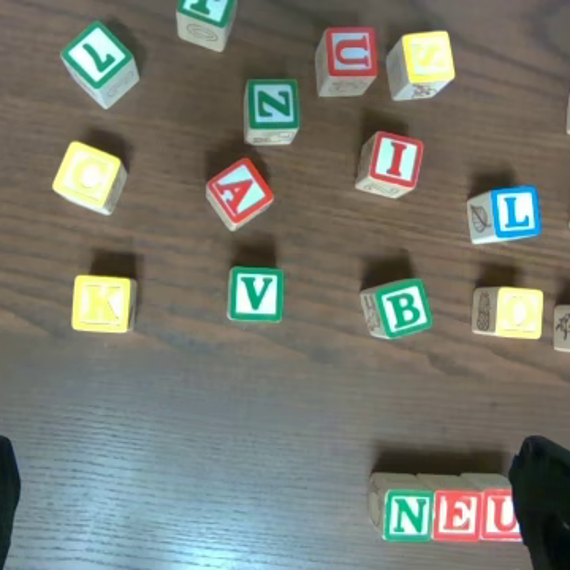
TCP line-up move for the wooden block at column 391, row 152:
Right by 3.1 inches, up by 0.3 inches.
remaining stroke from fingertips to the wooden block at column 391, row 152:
9.4 inches.
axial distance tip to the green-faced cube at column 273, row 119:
9.4 inches.
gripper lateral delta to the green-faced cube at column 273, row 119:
Right by 0.3 inches.
